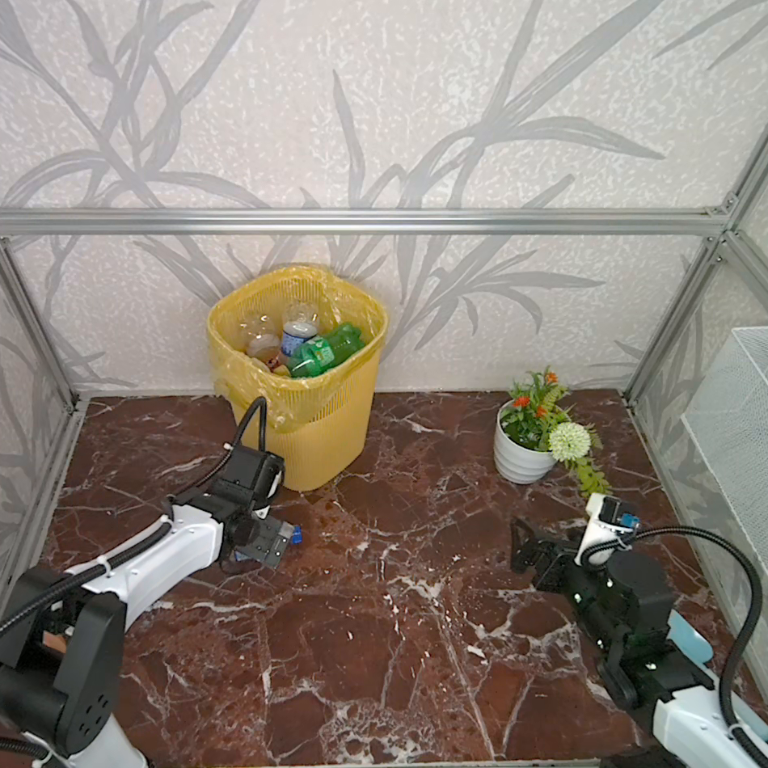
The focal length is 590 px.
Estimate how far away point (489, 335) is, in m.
1.171
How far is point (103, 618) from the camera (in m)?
0.461
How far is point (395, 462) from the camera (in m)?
1.123
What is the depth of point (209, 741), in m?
0.813
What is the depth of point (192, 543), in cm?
60.2
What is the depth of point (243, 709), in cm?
84.2
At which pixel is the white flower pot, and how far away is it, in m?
(522, 464), 1.029 m
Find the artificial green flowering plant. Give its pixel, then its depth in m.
(538, 418), 0.991 m
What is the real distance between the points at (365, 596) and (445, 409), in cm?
44.8
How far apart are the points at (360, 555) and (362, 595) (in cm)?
7.2
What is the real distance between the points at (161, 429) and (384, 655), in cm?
61.5
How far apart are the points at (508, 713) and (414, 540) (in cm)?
29.9
